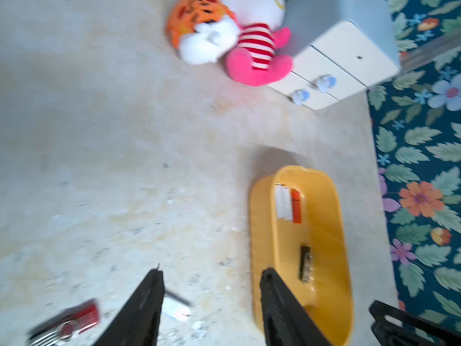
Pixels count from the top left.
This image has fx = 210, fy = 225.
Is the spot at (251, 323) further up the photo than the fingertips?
no
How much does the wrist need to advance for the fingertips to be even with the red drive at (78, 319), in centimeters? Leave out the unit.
5.5
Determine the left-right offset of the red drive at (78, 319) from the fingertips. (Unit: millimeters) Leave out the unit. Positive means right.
-137
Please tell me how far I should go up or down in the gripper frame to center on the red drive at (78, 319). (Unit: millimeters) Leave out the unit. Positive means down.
138
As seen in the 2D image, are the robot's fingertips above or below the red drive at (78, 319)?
above
